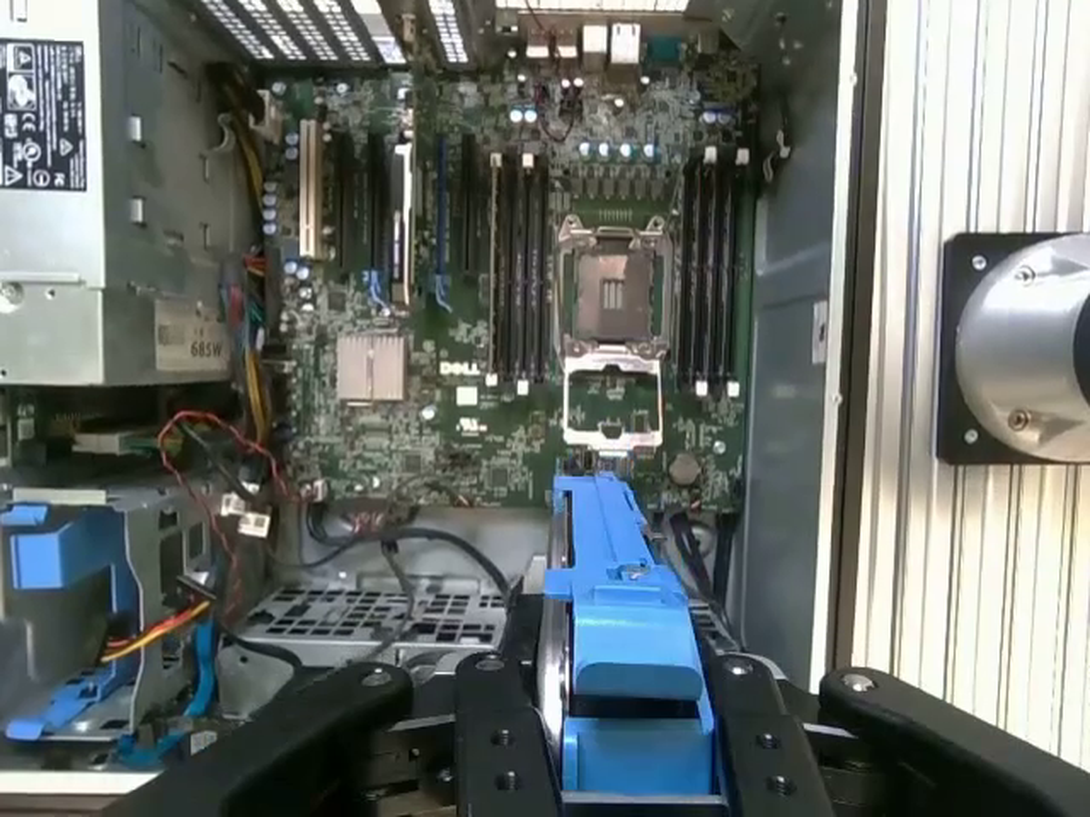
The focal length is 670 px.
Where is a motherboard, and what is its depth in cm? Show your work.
Pixel: (513, 290)
Opposite edges: (280, 267), (749, 274)
Apparent size = sqrt((749 - 280)^2 + (274 - 267)^2) = 469 px
True size: about 30.9 cm
Depth = focal length * true size / apparent size = 670 * 30.9 / 469 = 44.1 cm
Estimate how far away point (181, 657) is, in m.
0.359
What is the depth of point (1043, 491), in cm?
47.8
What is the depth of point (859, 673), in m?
0.104
